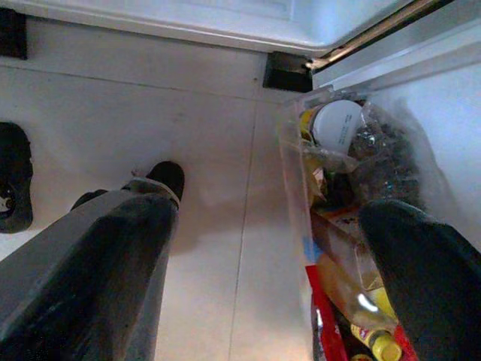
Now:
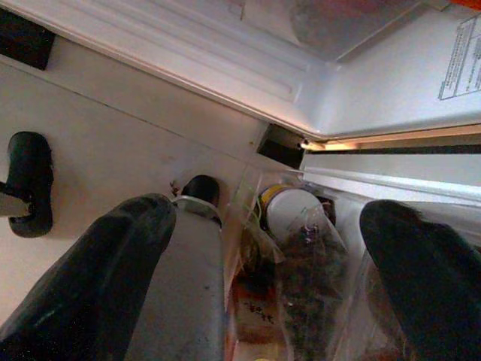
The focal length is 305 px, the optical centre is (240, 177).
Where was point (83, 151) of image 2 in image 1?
[92, 133]
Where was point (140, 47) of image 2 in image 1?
out of view
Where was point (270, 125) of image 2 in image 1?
[269, 55]
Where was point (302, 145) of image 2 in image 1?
[307, 65]
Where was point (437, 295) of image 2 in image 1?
on the gripper
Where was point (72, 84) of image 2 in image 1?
[60, 66]
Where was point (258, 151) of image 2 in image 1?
[264, 86]
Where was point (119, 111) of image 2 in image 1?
[116, 82]
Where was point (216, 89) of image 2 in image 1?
[209, 27]
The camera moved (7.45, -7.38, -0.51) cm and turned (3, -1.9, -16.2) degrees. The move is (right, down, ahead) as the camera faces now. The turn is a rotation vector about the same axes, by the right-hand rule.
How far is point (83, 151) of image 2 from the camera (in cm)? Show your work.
Same point in image 1: (92, 133)
Lens distortion: small
Corrected for the turn = (92, 133) rotated by (-3, 1.9, 16.2) degrees = (121, 112)
Disparity in y = 112 - 151 = -39 px
Pixels from centre = 112 - 177 = -65 px
Depth = (focal length * move down - pixels from centre * move ahead) / disparity = (305 * (-7.38) - (-65) * (-0.51)) / (-39) = (-2250.9 - 33.15) / (-39) = -2284.05 / (-39) = 58.6 cm
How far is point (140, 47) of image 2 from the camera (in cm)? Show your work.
Same point in image 1: out of view, so can't triangulate
Estimated depth: about 47.2 cm
